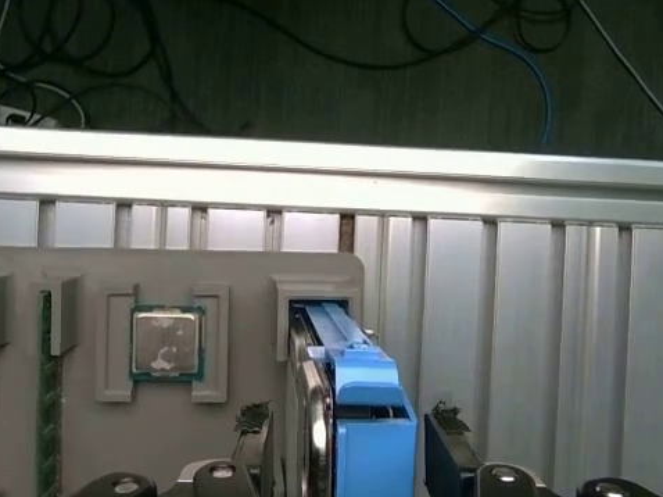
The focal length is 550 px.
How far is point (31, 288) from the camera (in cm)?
27.7
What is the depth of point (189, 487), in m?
0.105
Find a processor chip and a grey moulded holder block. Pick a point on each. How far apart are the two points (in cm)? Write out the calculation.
Processor chip: pixel (165, 347), depth ≈ 27.0 cm
Grey moulded holder block: pixel (291, 286), depth ≈ 26.1 cm
Gap in the image plane ≈ 7.0 cm
Depth gap = 27.0 - 26.1 = 0.9 cm
Total distance = sqrt(gap in the image plane^2 + depth gap^2) = sqrt(7.0^2 + 0.9^2) = 7.1 cm
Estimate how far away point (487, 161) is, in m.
0.301
